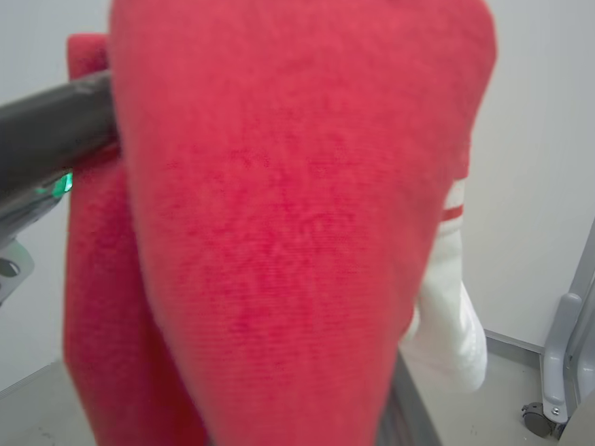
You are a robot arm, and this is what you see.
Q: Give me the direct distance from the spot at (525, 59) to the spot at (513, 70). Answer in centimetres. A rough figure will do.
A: 3 cm
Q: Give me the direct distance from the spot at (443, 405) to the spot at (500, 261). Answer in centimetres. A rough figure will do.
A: 34 cm
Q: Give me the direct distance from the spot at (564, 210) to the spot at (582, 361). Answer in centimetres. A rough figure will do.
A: 33 cm
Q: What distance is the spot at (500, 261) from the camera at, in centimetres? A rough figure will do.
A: 75 cm
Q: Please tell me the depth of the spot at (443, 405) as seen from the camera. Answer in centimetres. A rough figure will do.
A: 71 cm
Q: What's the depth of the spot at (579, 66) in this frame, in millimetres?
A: 576 mm
